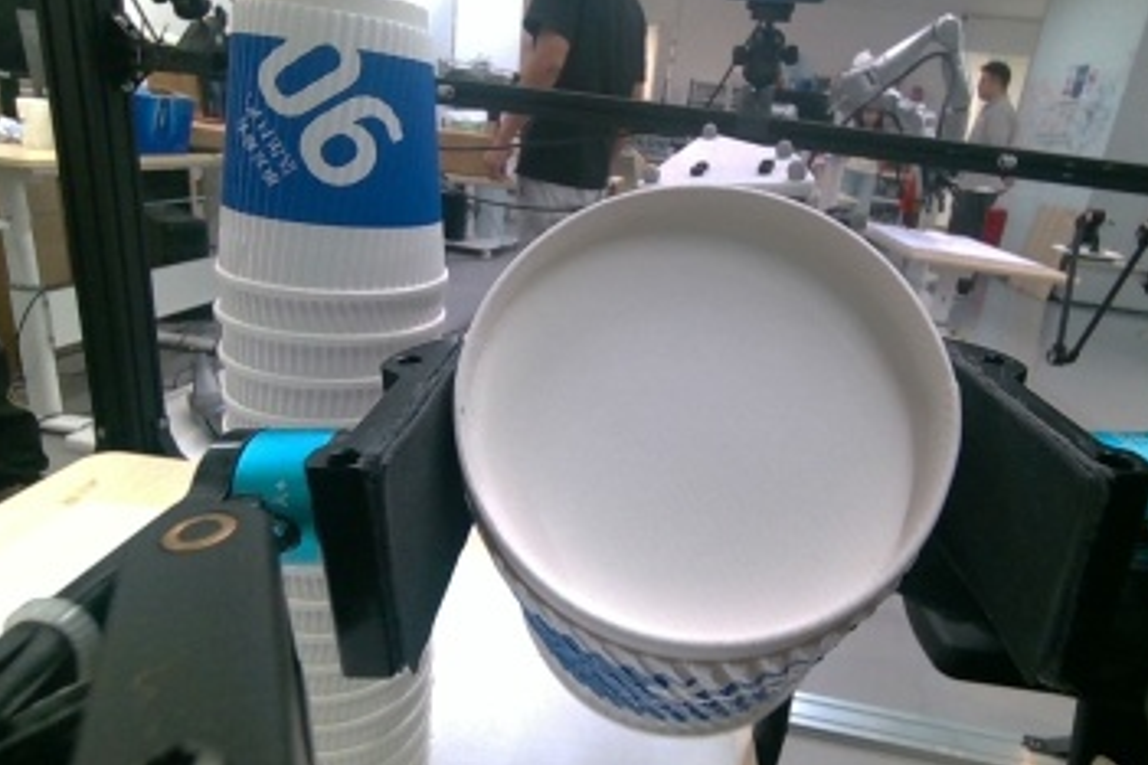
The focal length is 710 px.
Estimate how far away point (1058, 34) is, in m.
4.642
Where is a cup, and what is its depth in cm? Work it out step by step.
Position in the image: (708, 462)
Edges: (521, 603), (877, 256)
Span in the image = √((877 - 521)² + (603 - 256)²) = 497 px
Real span ≈ 6.6 cm
Distance = focal length × real span / span in the image = 710 × 6.6 / 497 = 9.4 cm
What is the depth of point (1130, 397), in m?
3.164
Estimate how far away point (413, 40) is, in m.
0.227
